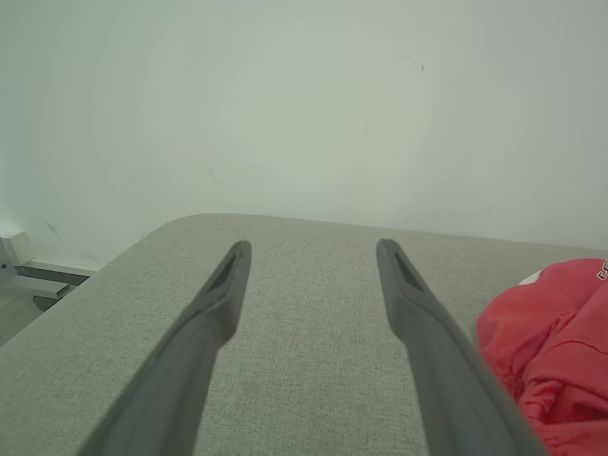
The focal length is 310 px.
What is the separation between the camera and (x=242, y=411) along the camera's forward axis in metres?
0.209

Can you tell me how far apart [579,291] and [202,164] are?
638 mm

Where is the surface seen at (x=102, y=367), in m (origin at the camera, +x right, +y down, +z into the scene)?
(-0.164, 0.113, 0.243)

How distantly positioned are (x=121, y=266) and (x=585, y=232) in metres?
0.827

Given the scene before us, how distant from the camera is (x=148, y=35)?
58.3 centimetres

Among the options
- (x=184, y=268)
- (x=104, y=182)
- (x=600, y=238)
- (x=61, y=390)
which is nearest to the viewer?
(x=61, y=390)

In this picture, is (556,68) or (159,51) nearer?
(556,68)

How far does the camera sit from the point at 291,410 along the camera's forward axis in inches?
8.25

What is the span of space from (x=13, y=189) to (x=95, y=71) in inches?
16.01

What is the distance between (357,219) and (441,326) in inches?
23.06

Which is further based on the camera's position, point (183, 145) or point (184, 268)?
point (183, 145)

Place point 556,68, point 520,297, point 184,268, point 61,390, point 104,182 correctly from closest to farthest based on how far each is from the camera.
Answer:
1. point 61,390
2. point 520,297
3. point 184,268
4. point 556,68
5. point 104,182

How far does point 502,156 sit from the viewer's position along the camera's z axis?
565 mm

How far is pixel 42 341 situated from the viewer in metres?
0.273

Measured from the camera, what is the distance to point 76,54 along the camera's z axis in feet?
2.018

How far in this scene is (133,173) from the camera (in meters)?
0.693

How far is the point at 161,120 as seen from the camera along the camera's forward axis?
2.091ft

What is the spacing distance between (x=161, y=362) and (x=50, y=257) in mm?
1015

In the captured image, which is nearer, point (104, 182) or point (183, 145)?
point (183, 145)

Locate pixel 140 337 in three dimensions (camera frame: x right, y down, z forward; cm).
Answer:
(-14.6, 9.8, 27.0)

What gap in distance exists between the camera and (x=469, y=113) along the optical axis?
54.8 cm

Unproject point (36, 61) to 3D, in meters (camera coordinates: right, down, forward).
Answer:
(-0.556, -0.348, 0.632)

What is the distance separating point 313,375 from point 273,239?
0.230 metres
